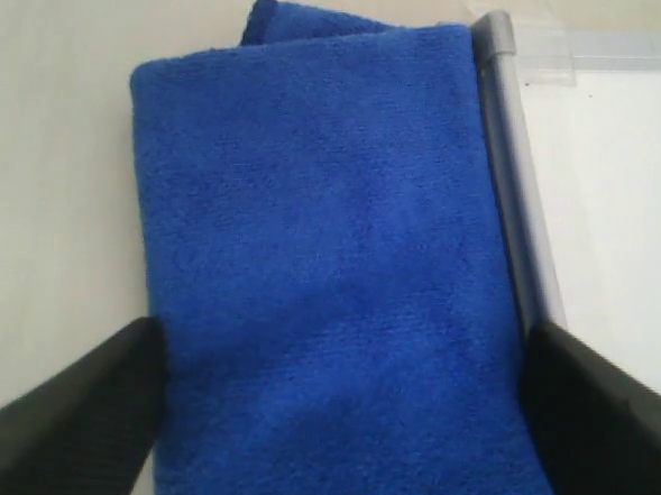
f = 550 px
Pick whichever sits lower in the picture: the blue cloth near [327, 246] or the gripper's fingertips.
the gripper's fingertips

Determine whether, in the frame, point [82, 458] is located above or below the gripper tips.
below

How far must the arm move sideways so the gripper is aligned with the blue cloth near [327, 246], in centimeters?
left: 0.6 centimetres

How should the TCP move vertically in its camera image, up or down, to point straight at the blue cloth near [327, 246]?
up

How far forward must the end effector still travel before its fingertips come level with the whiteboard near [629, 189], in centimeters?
6.4 centimetres

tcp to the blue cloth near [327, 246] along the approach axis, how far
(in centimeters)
0.7 centimetres

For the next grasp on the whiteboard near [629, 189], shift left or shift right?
right

